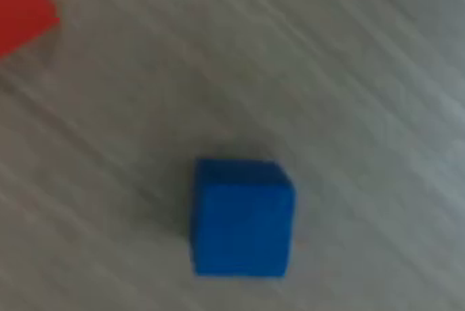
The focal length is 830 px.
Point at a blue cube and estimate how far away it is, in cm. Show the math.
Pixel: (244, 197)
Endpoints: (241, 275), (245, 161)
Size in the image = √((245 - 241)² + (275 - 161)²) = 114 px
True size ≈ 3.2 cm
Distance from the camera = focal length × true size / size in the image = 830 × 3.2 / 114 = 23.3 cm
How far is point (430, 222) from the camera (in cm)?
25.7
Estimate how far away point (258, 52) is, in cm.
24.1
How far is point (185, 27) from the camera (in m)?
0.237
